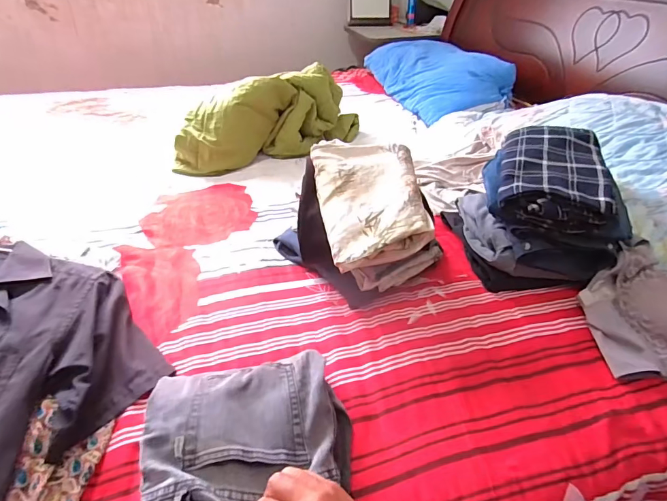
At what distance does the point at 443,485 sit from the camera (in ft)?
1.65

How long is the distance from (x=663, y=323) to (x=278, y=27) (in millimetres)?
2194

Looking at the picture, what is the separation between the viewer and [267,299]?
2.320 ft

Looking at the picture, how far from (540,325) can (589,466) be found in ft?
0.67

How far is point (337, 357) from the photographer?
615 mm

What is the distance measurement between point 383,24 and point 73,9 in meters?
1.50

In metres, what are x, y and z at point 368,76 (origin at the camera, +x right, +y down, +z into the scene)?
(0.159, -0.779, 1.740)

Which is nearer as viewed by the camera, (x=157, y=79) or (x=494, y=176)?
(x=494, y=176)

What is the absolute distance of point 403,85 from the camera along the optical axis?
1.50 metres

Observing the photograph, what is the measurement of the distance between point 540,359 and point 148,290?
25.79 inches

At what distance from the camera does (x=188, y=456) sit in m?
0.45

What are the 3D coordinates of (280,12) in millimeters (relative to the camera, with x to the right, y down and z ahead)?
(-281, -1283, 2093)

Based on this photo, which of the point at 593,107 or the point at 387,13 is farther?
the point at 387,13

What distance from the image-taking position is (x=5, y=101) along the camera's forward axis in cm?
149.9

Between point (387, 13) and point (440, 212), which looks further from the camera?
point (387, 13)

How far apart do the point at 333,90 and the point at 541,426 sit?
0.97 metres

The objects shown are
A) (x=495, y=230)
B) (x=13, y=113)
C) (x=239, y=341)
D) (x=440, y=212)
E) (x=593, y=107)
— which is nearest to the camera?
(x=239, y=341)

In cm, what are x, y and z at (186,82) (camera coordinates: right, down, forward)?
(-82.4, -95.1, 224.3)

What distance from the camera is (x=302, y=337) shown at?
63.8 cm

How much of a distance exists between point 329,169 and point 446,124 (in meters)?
0.68

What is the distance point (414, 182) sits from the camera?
676 millimetres

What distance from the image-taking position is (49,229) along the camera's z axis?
2.801ft

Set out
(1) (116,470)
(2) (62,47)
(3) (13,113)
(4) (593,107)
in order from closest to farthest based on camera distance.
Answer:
(1) (116,470), (4) (593,107), (3) (13,113), (2) (62,47)
